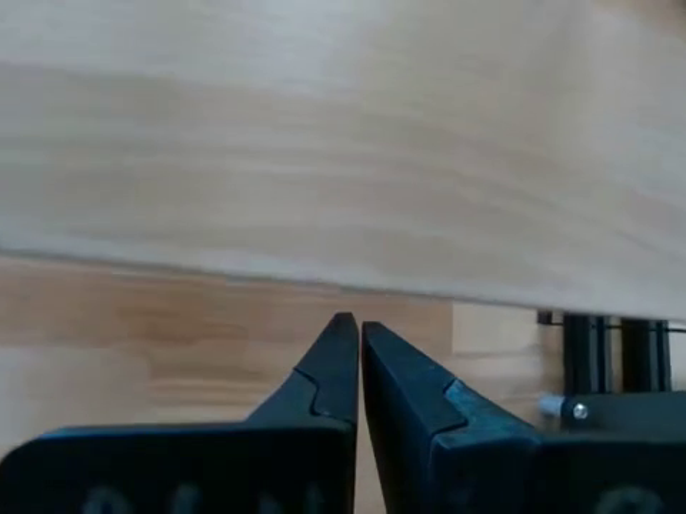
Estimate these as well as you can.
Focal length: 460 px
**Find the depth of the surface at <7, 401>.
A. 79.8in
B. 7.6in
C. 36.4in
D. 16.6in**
B.

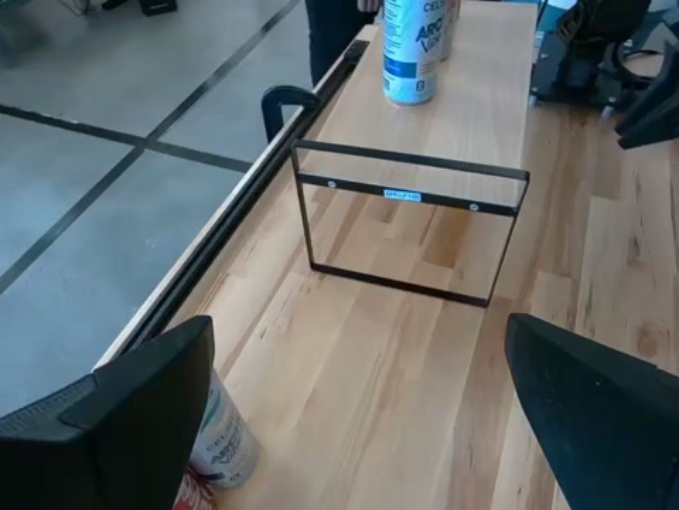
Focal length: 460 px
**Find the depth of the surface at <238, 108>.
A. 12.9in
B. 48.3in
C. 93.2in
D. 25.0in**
C.

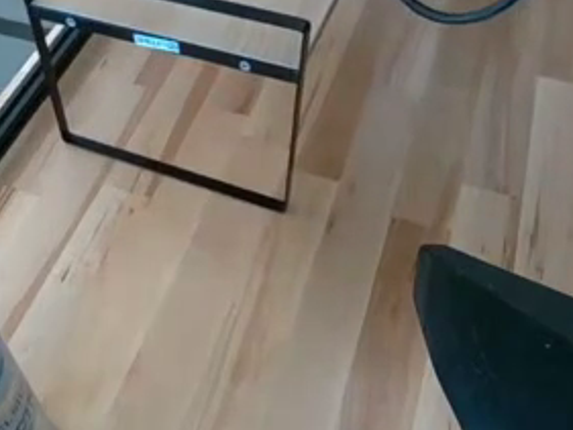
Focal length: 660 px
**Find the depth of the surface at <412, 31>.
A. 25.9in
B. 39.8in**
A.

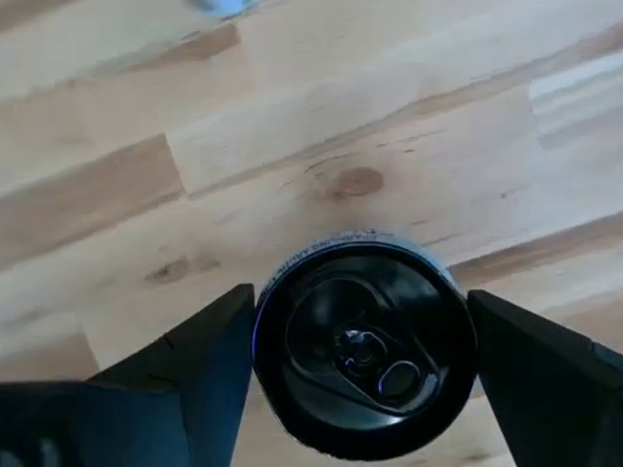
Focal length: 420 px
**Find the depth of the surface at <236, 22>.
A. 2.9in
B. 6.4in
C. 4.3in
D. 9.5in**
D.

